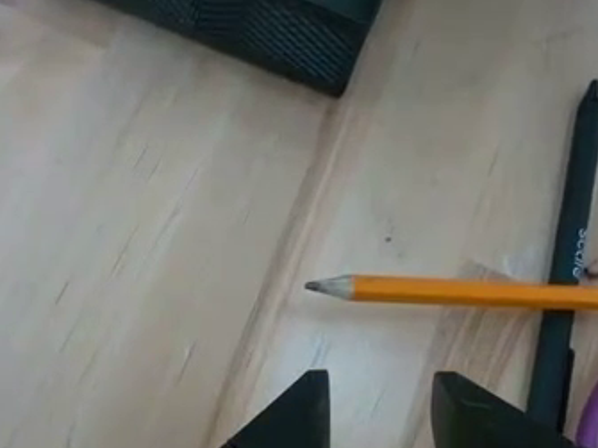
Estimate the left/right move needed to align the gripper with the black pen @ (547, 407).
5.8 centimetres to the right

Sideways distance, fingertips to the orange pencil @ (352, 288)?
0.4 centimetres to the left

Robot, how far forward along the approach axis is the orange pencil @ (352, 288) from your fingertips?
5.5 centimetres

